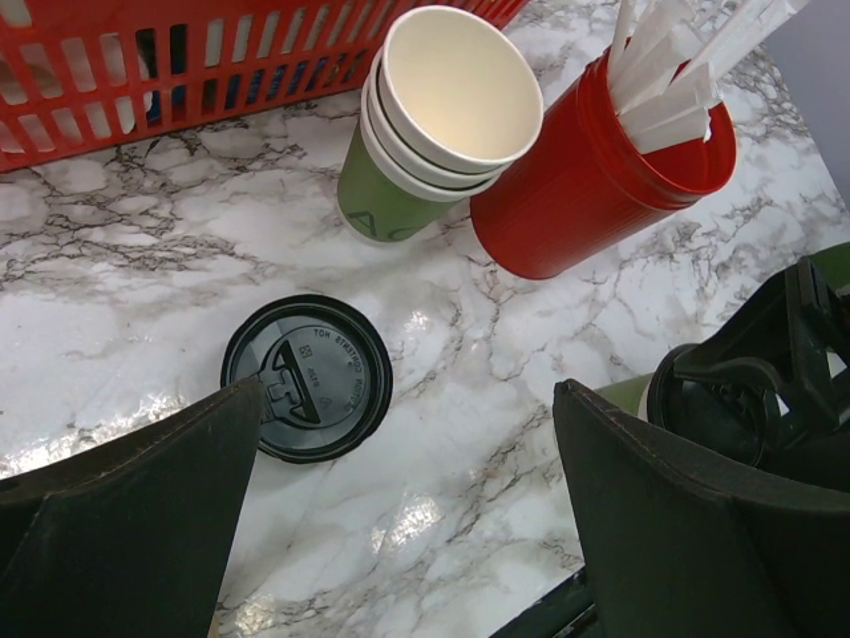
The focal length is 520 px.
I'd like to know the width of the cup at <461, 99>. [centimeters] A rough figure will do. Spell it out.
nine centimetres
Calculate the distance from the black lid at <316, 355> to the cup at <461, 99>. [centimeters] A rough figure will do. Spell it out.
sixteen centimetres
